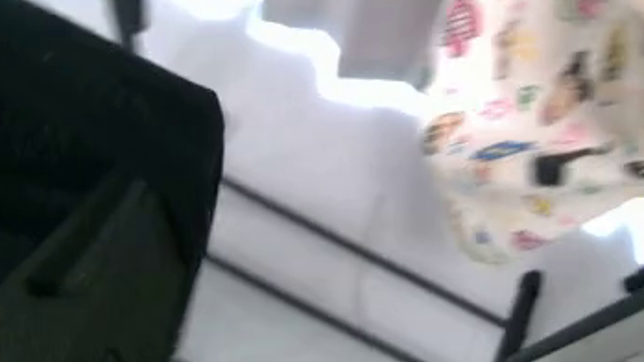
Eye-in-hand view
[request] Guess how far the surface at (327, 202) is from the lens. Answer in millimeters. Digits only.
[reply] 1231
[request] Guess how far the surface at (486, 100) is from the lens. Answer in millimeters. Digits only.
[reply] 512
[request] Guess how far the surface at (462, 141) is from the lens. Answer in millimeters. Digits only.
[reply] 486
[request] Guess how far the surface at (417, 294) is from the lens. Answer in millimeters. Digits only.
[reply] 1177
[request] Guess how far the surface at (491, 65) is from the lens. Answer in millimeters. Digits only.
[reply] 508
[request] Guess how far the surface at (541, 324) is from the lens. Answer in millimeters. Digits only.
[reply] 1171
